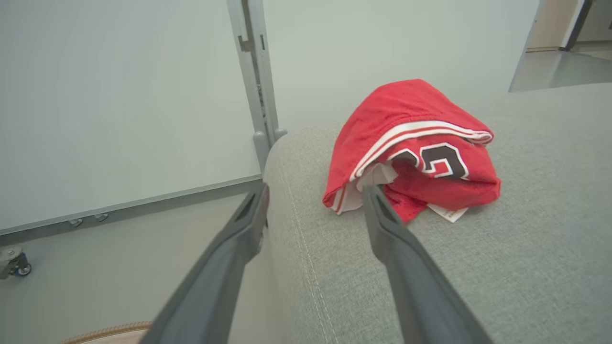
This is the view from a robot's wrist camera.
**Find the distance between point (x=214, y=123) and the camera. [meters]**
roughly 0.699 m

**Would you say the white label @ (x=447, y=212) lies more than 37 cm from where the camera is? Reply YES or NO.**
NO

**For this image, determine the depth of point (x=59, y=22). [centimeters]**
roughly 48.0 cm

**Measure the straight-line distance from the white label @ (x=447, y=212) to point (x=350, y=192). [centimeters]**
roughly 10.0 cm

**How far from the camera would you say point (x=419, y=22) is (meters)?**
roughly 0.700 m

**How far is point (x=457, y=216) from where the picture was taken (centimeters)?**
roughly 23.4 cm

